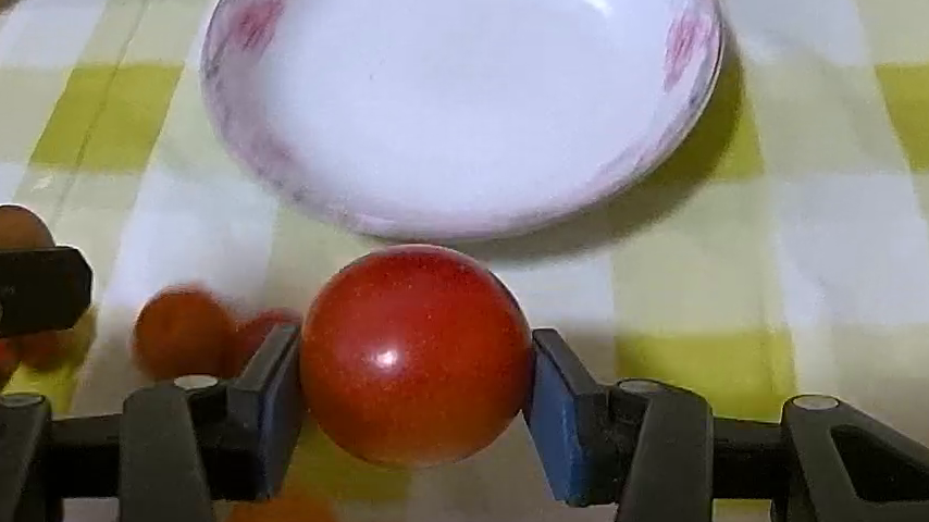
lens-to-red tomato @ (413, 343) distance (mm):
119
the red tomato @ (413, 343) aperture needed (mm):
36
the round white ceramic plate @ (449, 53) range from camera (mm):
301
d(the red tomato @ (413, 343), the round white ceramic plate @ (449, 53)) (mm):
194
